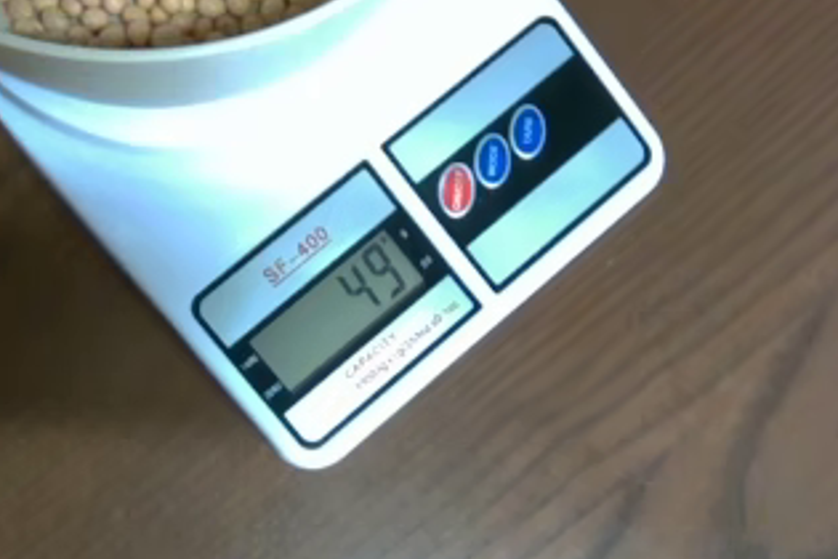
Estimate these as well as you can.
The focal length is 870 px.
**Question:** how long is the display seen at <363, 288>
**Answer:** 52 mm

**Question:** the display seen at <363, 288> how wide
**Answer:** 20 mm

**Question:** What's the depth to the scale seen at <339, 211>?
**Answer:** 251 mm

